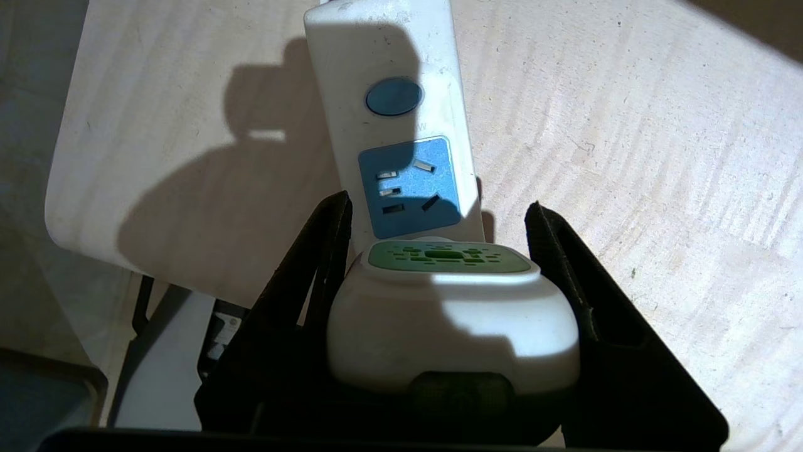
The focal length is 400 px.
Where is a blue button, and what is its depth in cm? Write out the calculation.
Position in the image: (394, 96)
Edge pixels: (366, 96), (421, 96)
Apparent size = 421 − 366 = 55 px
Physical size ≈ 1.9 cm
Depth = focal length × physical size / apparent size = 400 × 1.9 / 55 = 13.8 cm
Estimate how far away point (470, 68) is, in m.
0.18
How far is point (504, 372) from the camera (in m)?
0.07
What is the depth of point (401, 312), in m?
0.07
